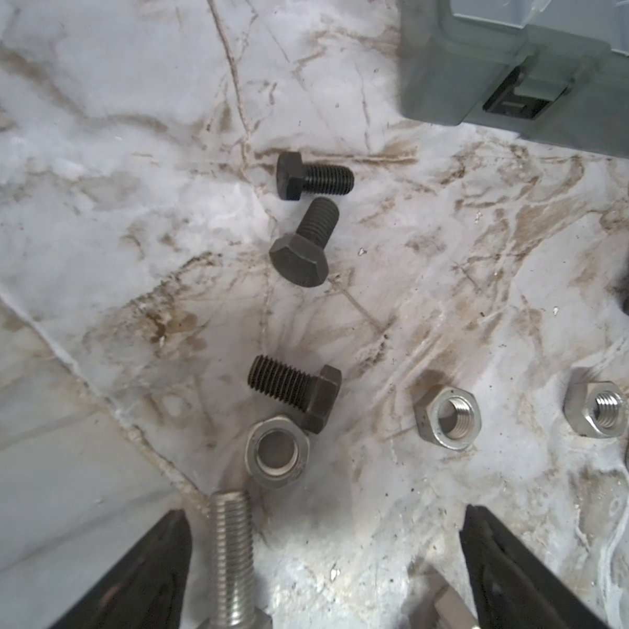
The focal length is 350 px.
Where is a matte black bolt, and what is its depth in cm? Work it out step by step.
Position in the image: (305, 391)
Edges: (250, 371), (333, 404)
Size in pixels = √((333 − 250)² + (404 − 371)²) = 89 px
Real size ≈ 3.3 cm
Distance = focal length × real size / size in pixels = 350 × 3.3 / 89 = 13.0 cm
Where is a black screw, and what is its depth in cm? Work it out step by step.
Position in the image: (312, 177)
Edges: (276, 175), (353, 175)
Size in pixels = 353 − 276 = 77 px
Real size ≈ 3.4 cm
Distance = focal length × real size / size in pixels = 350 × 3.4 / 77 = 15.5 cm
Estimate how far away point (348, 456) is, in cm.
14.7
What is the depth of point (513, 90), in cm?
14.9
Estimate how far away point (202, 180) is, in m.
0.150
